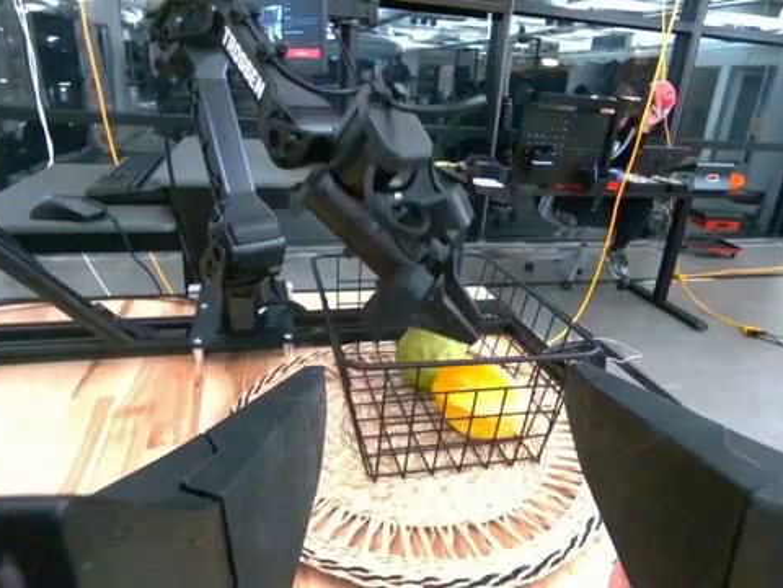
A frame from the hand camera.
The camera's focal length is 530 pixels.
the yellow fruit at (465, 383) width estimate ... 3.4 in
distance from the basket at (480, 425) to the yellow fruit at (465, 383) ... 1.8 in
